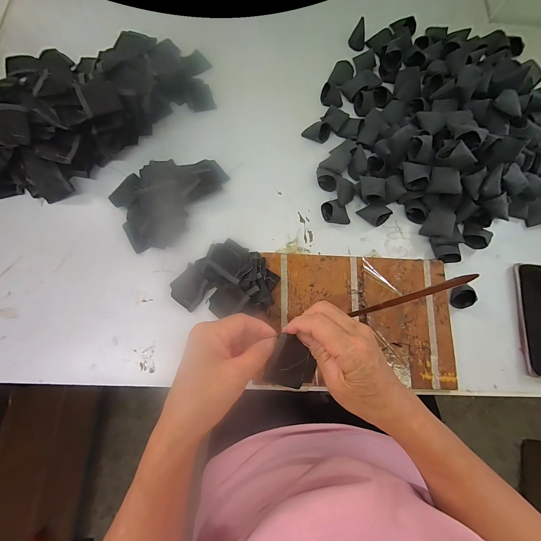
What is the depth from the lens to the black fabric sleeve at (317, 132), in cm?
43.0
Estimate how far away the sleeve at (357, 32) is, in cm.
48.5
